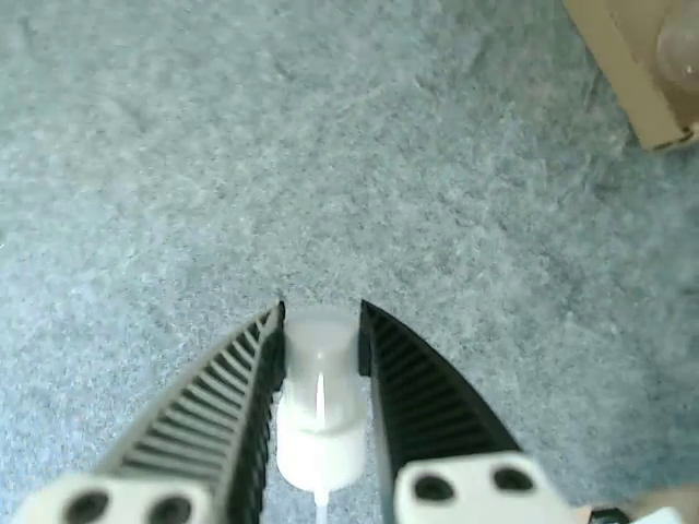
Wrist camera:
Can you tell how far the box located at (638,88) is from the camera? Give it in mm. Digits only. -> 208
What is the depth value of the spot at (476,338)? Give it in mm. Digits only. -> 262
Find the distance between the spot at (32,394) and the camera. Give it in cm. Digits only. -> 35
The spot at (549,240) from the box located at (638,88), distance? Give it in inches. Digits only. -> 3
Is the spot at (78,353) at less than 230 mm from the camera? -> No.
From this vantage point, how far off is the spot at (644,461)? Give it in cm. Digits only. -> 25
